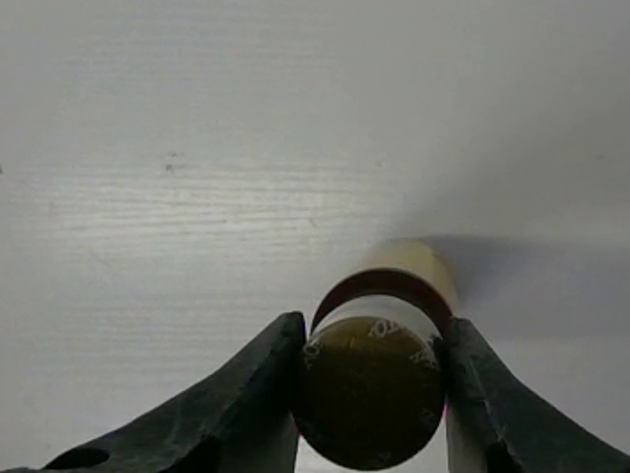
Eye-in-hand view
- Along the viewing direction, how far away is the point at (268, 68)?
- 0.294 metres
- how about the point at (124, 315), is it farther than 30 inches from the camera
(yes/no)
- no
